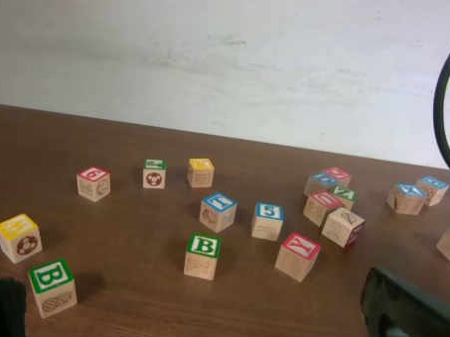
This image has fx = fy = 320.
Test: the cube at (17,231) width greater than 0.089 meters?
no
